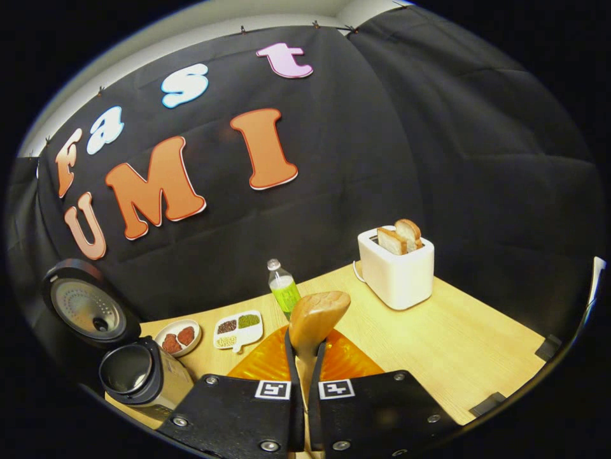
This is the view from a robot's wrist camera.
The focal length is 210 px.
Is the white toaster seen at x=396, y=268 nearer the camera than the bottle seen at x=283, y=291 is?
yes
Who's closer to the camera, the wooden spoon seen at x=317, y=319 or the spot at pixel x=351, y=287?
the wooden spoon seen at x=317, y=319
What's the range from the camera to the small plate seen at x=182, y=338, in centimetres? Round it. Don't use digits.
forty-seven centimetres
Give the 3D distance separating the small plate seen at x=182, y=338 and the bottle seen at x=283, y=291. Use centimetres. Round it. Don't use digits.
forty-one centimetres
